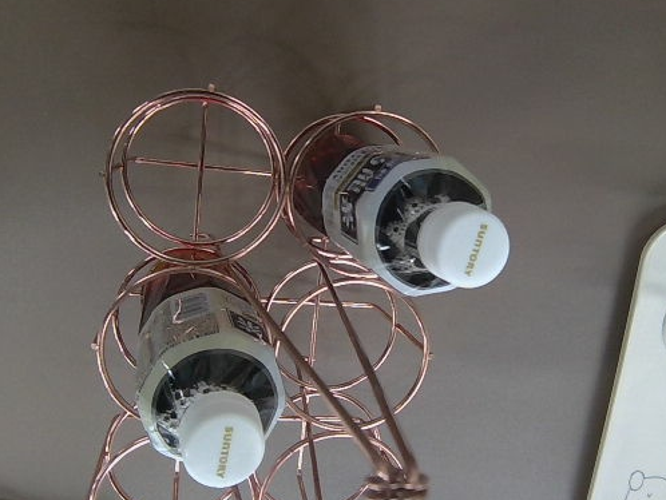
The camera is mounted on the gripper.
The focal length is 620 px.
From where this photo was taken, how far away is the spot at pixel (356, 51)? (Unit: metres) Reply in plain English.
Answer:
From the viewpoint of this photo, the spot at pixel (356, 51) is 0.409 m away.
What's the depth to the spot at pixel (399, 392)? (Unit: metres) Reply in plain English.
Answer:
From where the picture was taken, the spot at pixel (399, 392) is about 0.485 m away.
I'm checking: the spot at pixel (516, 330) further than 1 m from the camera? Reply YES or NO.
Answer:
NO
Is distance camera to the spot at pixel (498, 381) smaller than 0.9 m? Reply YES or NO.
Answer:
YES
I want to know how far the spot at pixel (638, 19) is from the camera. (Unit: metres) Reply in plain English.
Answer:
The spot at pixel (638, 19) lies at roughly 0.403 m from the camera.
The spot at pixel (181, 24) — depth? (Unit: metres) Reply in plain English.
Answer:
The camera sees the spot at pixel (181, 24) at a depth of 0.404 m.
